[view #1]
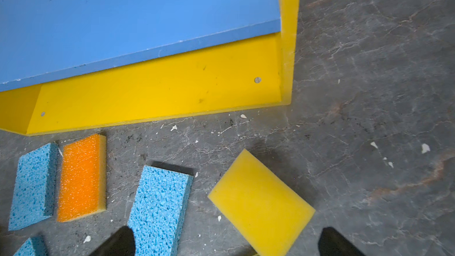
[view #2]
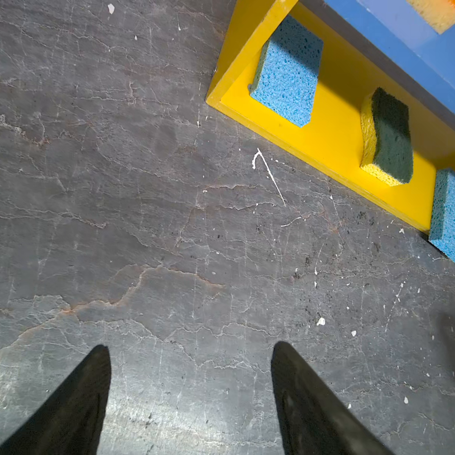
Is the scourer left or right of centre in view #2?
right
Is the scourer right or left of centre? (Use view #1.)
left
